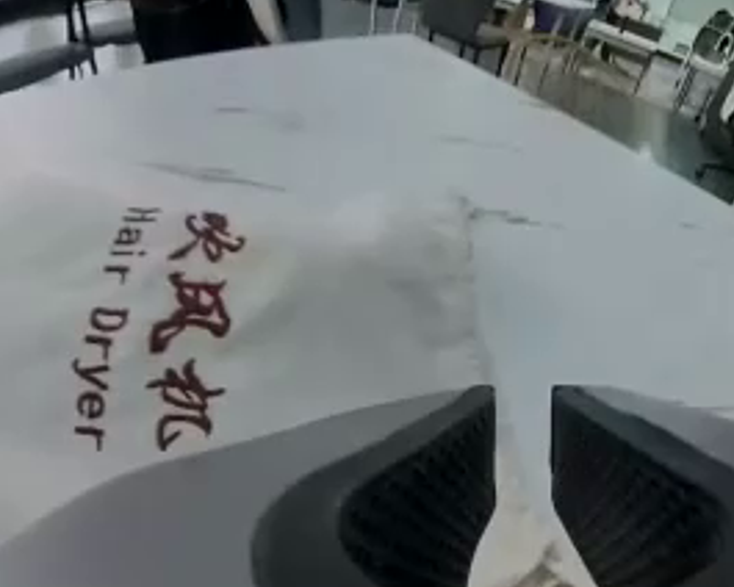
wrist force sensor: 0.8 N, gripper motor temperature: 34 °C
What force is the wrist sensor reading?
The wrist force sensor reads 0.8 N.
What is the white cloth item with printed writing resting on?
It is resting on the white table with grey marbling.
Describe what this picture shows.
A gripper with two dark ribbed jaws is over a white marbled table where a white cloth bag with red and dark printing lies, with chairs in the background.
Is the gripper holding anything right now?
No, the jaws are open with nothing clearly held between them.
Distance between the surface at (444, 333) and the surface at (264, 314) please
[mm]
83
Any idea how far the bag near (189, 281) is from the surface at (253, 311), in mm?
33
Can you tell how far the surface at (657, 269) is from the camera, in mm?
291
